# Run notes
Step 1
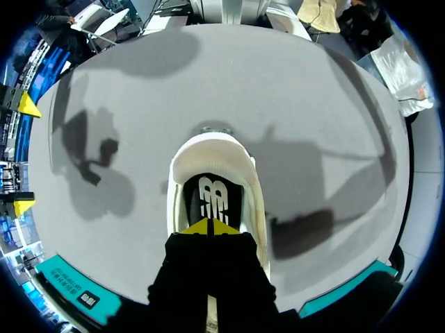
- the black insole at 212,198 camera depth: 15.0 cm
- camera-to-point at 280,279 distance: 18.6 cm
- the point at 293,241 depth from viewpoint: 18.8 cm
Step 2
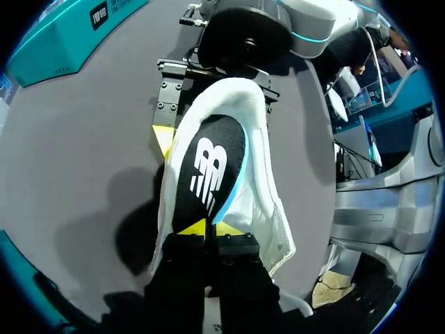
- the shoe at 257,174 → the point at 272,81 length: 10.4 cm
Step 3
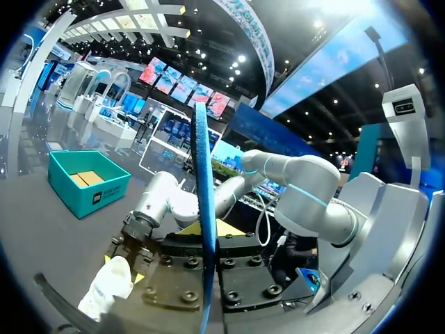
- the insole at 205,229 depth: 8.1 cm
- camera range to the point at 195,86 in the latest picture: 608.8 cm
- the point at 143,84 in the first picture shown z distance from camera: 19.2 cm
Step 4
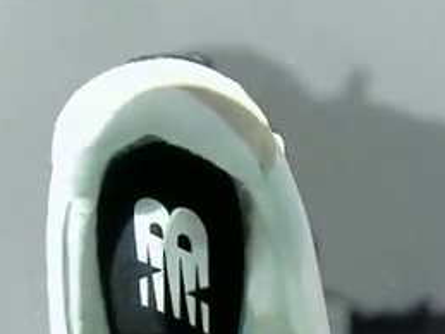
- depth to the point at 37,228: 18.5 cm
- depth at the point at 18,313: 17.9 cm
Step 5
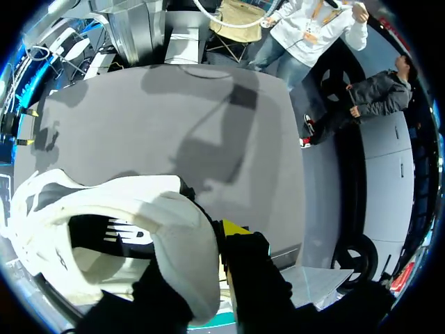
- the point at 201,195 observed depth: 42.8 cm
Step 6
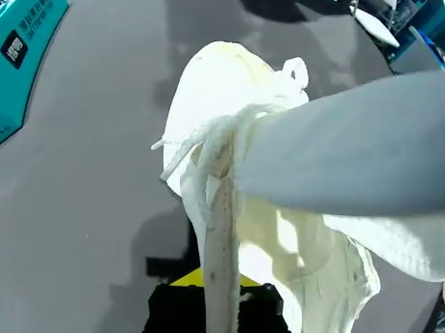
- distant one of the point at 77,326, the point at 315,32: the point at 315,32
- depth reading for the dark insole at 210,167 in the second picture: 10.8 cm
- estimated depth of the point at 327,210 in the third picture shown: 26.7 cm
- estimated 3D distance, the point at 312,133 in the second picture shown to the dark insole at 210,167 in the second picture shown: 28.0 cm
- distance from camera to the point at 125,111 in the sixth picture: 18.7 cm
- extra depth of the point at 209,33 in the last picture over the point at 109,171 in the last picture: 5.4 cm
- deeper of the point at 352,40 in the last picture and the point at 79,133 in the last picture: the point at 352,40 in the last picture
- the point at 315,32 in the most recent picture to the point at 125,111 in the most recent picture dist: 29.2 cm
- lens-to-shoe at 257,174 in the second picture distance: 11.1 cm
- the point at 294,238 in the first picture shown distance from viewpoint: 18.8 cm
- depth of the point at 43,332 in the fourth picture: 17.9 cm
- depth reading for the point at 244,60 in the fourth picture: 19.5 cm
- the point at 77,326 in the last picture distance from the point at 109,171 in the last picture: 17.4 cm
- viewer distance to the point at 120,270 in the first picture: 18.8 cm
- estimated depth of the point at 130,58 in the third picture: 493.4 cm
